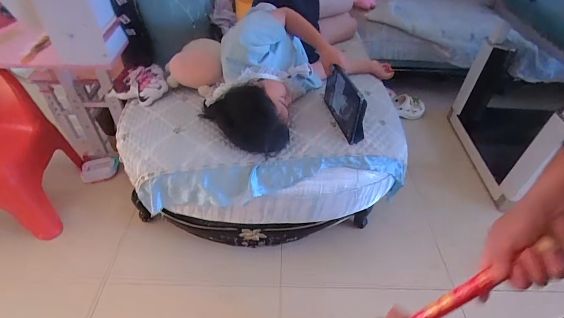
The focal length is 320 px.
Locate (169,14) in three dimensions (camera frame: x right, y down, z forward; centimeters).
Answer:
(-41.4, -52.9, 118.2)

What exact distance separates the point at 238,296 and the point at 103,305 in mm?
442

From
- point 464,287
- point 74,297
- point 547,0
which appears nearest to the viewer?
point 464,287

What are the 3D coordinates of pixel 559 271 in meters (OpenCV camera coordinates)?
(0.298, 0.121, 0.346)

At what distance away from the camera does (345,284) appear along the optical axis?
1.121 meters

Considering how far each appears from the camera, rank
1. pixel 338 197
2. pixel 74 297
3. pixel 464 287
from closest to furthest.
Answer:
pixel 464 287
pixel 338 197
pixel 74 297

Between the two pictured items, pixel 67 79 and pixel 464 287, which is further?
pixel 67 79

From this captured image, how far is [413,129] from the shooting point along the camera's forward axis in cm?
186.4

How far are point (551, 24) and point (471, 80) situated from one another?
48.0 centimetres

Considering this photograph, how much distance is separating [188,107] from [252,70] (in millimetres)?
263

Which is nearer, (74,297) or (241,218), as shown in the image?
(241,218)

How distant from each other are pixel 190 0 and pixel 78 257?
1.023 metres

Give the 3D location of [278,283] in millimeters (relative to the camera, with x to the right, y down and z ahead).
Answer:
(-11, 434, 1120)

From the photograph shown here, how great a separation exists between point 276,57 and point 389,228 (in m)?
0.760

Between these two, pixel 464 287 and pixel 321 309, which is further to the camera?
pixel 321 309

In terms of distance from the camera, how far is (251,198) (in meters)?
0.883

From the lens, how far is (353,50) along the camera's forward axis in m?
1.546

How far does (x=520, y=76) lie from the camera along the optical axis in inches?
69.43

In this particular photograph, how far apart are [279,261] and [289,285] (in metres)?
0.089

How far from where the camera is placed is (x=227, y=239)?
1.110m

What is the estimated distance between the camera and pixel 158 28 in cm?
121.2

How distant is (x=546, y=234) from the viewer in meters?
0.351

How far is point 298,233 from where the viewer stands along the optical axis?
1.086m
